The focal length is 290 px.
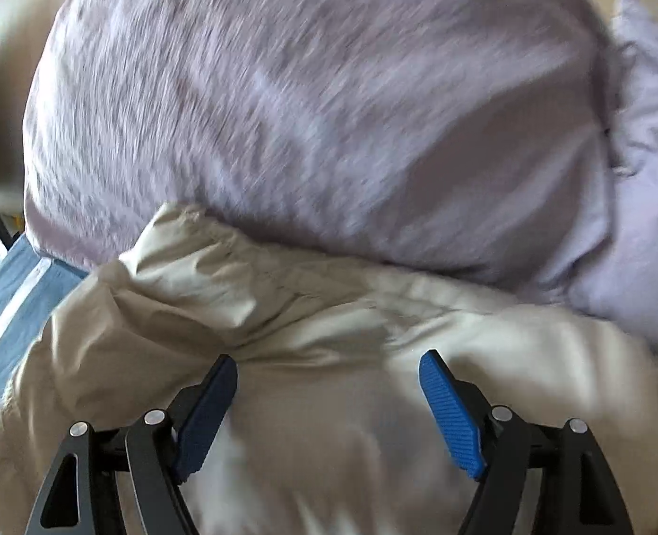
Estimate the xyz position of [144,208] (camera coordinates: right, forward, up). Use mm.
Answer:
(-119, 157, 39)

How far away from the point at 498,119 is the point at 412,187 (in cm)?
6.3

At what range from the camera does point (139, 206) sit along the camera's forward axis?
157mm

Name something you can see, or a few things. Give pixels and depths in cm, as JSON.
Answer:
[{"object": "beige garment", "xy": [283, 332], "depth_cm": 14.3}, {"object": "lavender duvet", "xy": [307, 115], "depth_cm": 11.6}]

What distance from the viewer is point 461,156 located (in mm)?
132

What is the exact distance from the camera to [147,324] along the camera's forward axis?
11.5 centimetres

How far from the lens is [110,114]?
0.117m

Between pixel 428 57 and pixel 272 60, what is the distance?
72 mm

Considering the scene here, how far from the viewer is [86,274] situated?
0.586 ft

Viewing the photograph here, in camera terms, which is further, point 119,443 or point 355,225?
point 355,225

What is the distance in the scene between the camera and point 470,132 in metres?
0.126

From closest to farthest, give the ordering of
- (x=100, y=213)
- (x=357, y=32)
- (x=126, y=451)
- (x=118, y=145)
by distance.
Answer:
(x=126, y=451) → (x=357, y=32) → (x=118, y=145) → (x=100, y=213)

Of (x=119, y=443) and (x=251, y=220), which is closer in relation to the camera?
(x=119, y=443)

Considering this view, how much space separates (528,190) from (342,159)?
11.7 centimetres

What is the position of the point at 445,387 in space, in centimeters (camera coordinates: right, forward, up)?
(4.0, 8.9, -4.1)

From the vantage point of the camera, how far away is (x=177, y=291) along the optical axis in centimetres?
12.9

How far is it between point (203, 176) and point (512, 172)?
0.172 meters

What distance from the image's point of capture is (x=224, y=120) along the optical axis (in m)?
0.119
